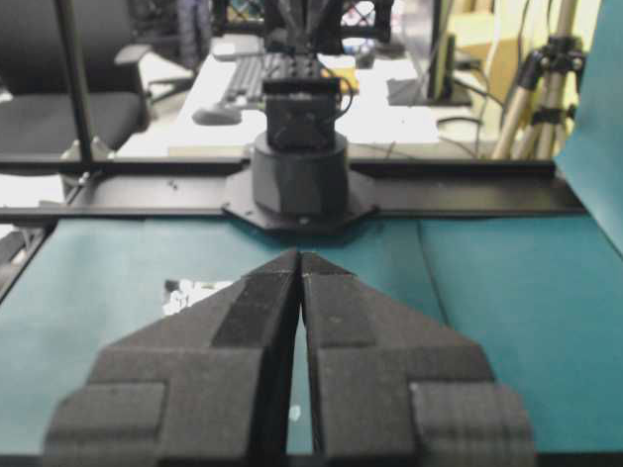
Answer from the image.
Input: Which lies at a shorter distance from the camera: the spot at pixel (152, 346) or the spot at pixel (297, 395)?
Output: The spot at pixel (152, 346)
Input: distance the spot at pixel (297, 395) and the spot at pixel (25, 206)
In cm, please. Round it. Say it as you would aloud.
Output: Fifty centimetres
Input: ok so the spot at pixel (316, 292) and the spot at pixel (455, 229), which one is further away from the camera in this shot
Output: The spot at pixel (455, 229)
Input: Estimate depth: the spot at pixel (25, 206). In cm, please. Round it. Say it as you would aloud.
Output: Eighty-five centimetres
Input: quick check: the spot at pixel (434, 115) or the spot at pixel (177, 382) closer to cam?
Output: The spot at pixel (177, 382)
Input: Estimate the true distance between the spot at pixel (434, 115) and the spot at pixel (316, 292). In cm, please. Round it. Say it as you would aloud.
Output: One hundred thirty-one centimetres
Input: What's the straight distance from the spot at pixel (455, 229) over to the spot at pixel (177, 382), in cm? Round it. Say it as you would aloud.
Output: Seventy-seven centimetres
